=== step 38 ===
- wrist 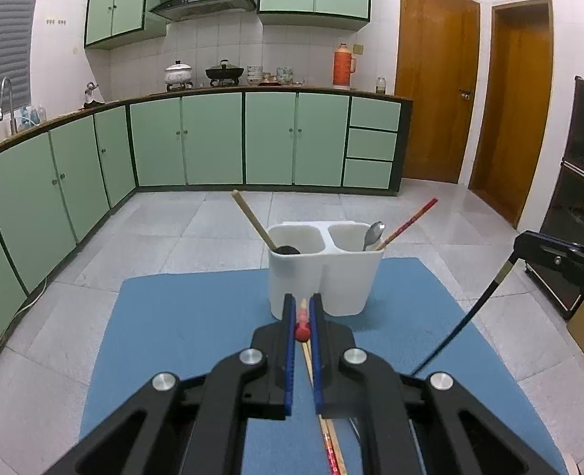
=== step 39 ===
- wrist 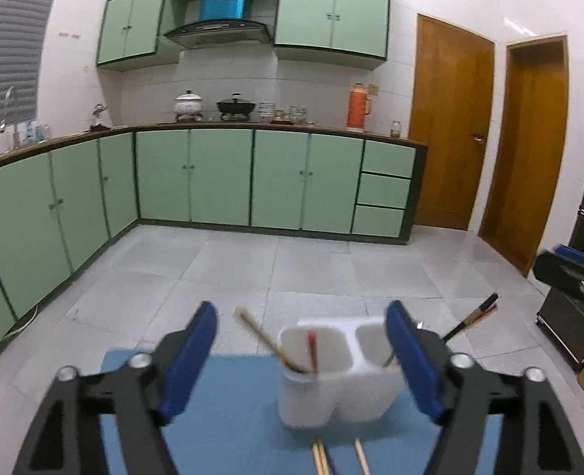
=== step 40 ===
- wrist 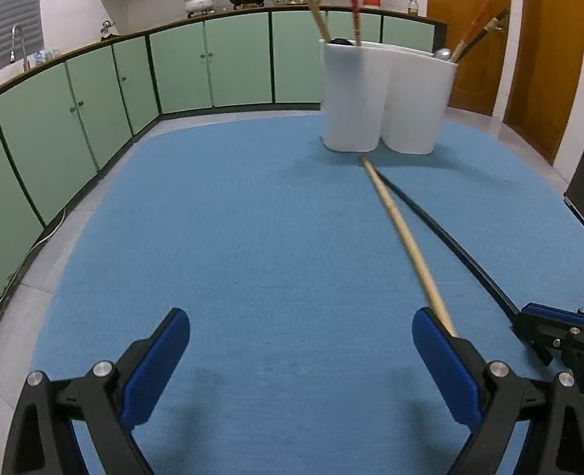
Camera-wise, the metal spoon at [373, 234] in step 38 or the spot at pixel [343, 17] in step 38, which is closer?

The metal spoon at [373, 234] in step 38

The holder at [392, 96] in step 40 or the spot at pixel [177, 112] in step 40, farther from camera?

The spot at pixel [177, 112] in step 40

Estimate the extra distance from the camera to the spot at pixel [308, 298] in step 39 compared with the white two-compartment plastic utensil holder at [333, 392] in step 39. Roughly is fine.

Around 115 cm

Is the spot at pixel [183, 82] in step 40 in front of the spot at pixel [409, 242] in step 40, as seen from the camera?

No

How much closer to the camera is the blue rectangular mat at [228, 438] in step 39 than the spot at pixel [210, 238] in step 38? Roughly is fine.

128 cm

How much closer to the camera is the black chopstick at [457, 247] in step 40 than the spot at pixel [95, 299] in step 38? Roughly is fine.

87 cm

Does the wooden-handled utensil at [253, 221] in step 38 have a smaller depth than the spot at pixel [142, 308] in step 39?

Yes

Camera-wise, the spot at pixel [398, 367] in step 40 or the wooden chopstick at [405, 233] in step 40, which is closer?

The spot at pixel [398, 367] in step 40

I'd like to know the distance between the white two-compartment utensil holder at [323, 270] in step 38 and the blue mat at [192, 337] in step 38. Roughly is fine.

Around 20 cm

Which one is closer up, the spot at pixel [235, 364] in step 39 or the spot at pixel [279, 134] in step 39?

The spot at pixel [235, 364] in step 39

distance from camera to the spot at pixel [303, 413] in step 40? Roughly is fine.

Around 12 cm

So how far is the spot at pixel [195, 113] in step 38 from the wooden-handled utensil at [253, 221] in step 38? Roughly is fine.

Around 187 cm

